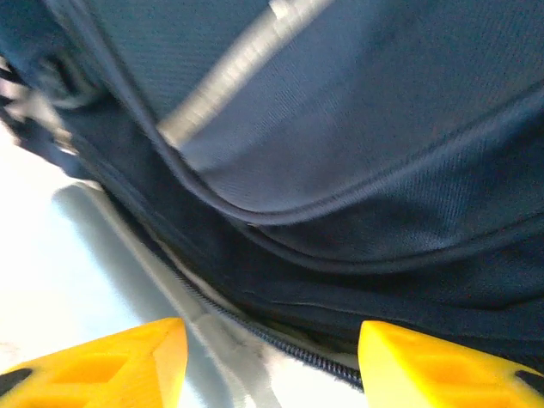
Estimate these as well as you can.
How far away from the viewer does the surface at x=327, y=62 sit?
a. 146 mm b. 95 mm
b

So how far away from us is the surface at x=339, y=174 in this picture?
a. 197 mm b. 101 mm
b

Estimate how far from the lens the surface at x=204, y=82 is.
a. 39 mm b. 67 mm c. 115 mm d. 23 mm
c

